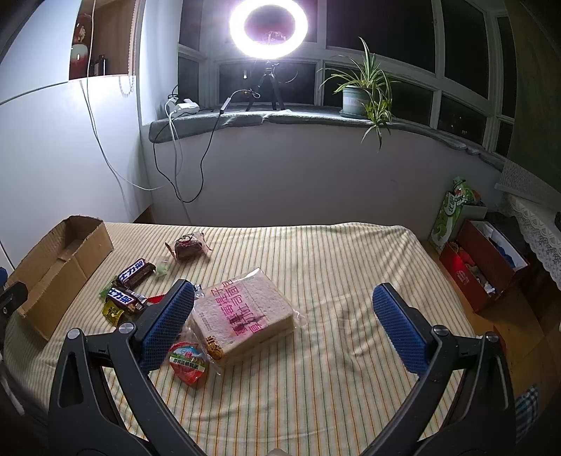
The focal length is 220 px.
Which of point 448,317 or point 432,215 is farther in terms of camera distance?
point 432,215

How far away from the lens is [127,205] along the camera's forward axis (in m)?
0.618

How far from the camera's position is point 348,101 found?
626 mm

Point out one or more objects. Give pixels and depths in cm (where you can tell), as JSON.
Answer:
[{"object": "ring light", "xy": [268, 27]}, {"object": "dark wrapped cake", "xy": [189, 247], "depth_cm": 33.0}, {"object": "bagged sandwich bread", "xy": [245, 312], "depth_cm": 22.1}, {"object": "red-lidded cup", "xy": [187, 363], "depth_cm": 17.5}, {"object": "bed", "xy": [333, 386], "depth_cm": 17.2}, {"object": "potted plant", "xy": [361, 98], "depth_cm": 58.0}]

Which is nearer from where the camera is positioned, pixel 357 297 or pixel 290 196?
pixel 357 297

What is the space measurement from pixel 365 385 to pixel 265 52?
0.876 meters

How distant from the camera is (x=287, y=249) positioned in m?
0.365

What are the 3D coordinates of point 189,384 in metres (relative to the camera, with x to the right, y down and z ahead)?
(-0.096, 0.169, 0.161)

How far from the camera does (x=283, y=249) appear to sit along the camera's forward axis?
0.365m

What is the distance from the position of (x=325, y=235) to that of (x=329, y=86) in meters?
1.189

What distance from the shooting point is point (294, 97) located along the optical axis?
1250mm

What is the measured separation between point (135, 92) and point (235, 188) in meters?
0.537

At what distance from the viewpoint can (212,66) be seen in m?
1.092

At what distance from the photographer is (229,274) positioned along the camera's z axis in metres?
0.317

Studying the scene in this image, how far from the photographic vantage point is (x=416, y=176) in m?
0.670

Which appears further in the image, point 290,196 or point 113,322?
point 290,196

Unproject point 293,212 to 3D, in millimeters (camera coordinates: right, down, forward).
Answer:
(41, -34, 765)

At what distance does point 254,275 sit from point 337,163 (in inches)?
20.60
